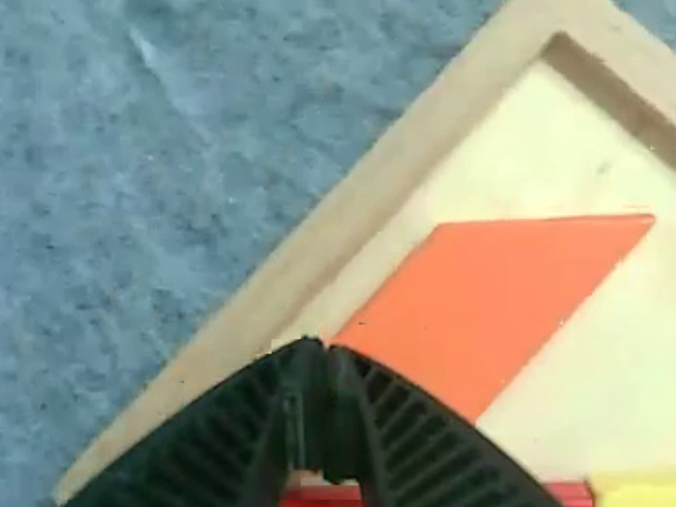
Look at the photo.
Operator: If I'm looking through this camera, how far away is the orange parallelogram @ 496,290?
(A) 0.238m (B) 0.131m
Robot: B
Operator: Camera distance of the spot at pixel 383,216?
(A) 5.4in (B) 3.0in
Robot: A
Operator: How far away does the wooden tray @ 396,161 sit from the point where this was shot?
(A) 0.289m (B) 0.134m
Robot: B
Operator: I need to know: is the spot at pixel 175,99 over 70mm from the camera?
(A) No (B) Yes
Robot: B
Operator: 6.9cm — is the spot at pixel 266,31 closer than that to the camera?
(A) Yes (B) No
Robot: B
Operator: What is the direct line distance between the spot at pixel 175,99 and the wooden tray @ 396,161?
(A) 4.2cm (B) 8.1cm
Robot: A
